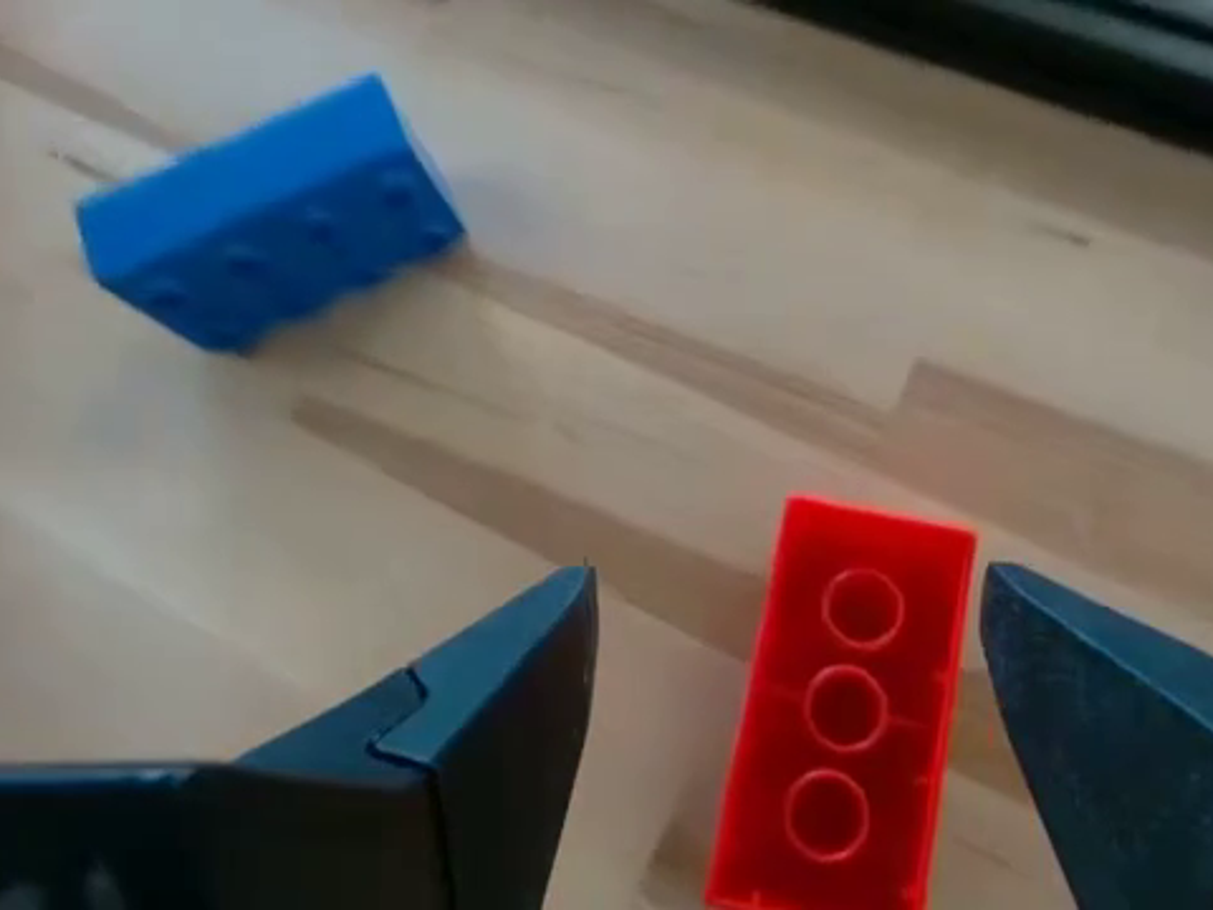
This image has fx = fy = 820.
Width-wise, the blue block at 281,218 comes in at 1.5 inches.
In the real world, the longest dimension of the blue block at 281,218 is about 2.5 inches.
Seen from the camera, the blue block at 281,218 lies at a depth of 6.2 inches.
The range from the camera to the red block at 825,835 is 4.8 inches.
